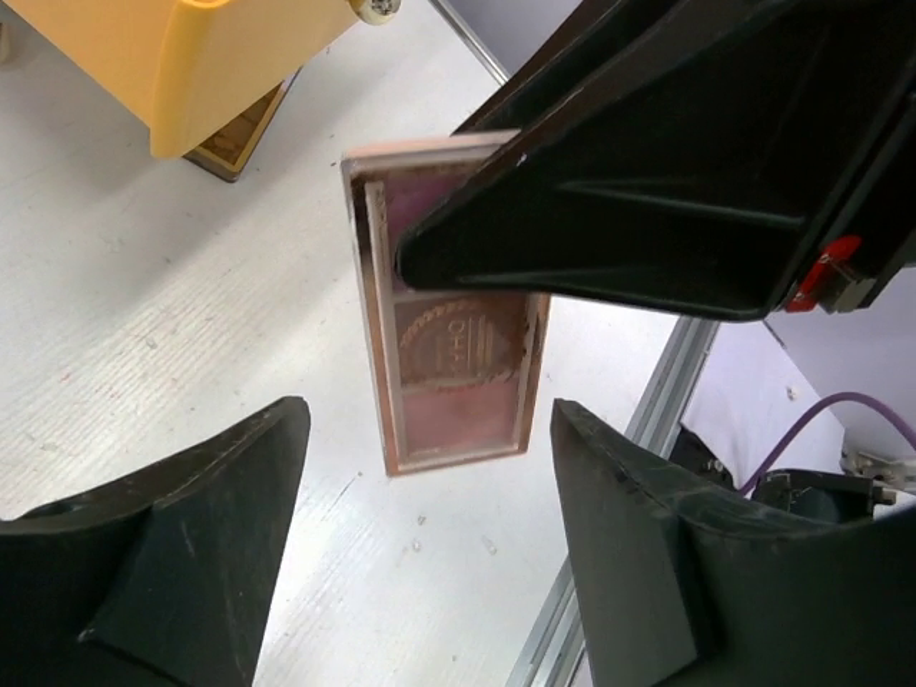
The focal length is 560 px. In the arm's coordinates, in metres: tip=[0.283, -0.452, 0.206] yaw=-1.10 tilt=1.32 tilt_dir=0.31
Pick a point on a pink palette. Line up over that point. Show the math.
Pink palette: at (455, 357)
Going straight down, the gripper lands at: (418, 416)
Gap right in the image ≈ 0.001 m
Gap up in the image ≈ 0.012 m
Image right, in the arm's axes = (cos(yaw), sin(yaw)) = (cos(-1.10), sin(-1.10)) = (0.454, -0.891)
Image up, in the arm's axes = (-sin(yaw), cos(yaw)) = (0.891, 0.454)
Move = gap right × image right + gap up × image up = 0.001 × (0.454, -0.891) + 0.012 × (0.891, 0.454) = (0.011, 0.005) m
Goal = tip + move = (0.283, -0.452) + (0.011, 0.005) = (0.294, -0.447) m
Distance to move = √(0.011² + 0.005²) = 0.012 m
Lined up to begin with (within 0.02 m)? 0.012 < 0.02, so yes
